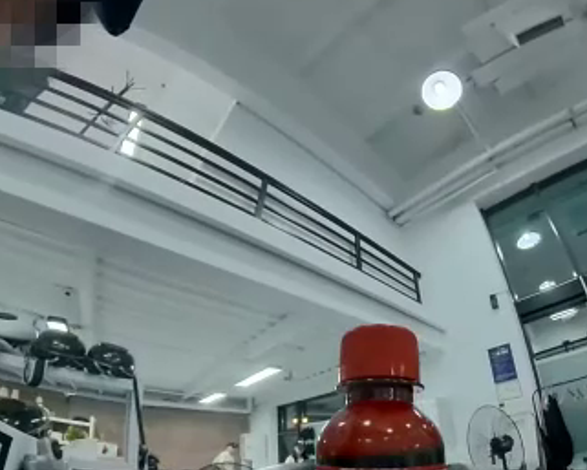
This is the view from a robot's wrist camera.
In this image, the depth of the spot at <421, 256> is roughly 4.46 meters.
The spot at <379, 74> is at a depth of 4.22 meters.
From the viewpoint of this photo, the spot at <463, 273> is 3.64 meters away.
